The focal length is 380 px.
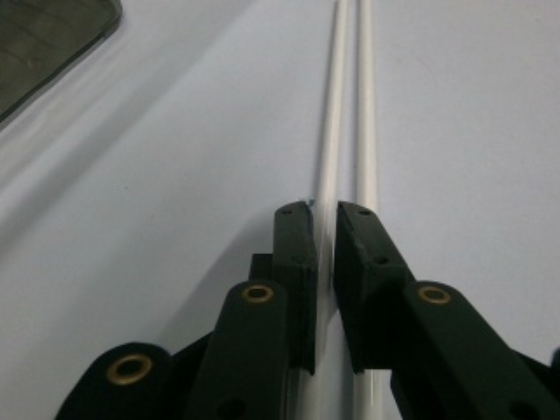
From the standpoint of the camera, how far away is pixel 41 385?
9.6 centimetres

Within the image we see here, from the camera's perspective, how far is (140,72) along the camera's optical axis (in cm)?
13.2

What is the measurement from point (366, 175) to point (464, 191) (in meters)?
0.034

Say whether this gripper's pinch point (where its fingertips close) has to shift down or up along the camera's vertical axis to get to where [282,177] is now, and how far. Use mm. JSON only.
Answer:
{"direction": "up", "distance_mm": 18}

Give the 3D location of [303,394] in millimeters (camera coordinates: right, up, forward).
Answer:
(5, -42, 85)

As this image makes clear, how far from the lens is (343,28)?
146 millimetres

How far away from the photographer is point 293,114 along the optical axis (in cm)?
13.1

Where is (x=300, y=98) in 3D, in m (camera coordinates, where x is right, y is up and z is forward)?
(0.007, 0.039, 0.133)

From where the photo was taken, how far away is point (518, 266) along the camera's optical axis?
0.118 metres

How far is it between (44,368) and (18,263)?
0.098 ft

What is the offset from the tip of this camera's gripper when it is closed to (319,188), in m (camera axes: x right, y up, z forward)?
(0.000, 0.015, 0.008)

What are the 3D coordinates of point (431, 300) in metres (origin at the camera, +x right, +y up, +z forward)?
(0.026, -0.016, 0.065)

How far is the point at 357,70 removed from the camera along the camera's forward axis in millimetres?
140

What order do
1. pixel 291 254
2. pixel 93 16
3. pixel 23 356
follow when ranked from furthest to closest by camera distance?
pixel 93 16, pixel 23 356, pixel 291 254

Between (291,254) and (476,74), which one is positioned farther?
(476,74)

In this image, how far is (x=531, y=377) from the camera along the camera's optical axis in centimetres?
4.9

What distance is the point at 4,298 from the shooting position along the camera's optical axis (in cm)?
10.3

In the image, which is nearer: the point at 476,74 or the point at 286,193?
the point at 286,193

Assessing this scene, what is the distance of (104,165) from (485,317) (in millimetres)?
124

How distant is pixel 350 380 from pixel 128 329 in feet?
0.195

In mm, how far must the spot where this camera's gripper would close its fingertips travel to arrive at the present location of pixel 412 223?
31

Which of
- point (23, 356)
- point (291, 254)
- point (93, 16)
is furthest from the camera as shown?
point (93, 16)

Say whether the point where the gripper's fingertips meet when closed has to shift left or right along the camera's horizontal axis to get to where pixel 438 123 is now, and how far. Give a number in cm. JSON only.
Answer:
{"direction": "right", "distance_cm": 4.4}

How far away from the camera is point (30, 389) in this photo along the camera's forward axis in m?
0.096

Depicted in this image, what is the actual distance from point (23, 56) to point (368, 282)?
0.385 ft

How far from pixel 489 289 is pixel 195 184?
96 millimetres

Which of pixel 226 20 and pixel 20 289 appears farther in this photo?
pixel 226 20
